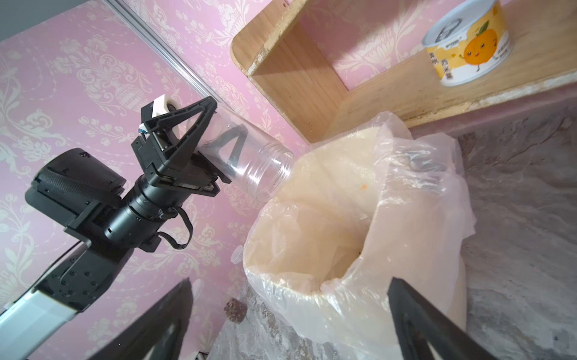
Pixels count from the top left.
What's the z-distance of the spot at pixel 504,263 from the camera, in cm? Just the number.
29.2
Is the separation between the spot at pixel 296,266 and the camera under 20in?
yes
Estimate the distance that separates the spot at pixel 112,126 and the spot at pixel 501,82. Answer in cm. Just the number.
91.2
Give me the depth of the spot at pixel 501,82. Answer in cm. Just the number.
22.1
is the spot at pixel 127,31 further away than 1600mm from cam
no
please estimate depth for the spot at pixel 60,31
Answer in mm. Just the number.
610
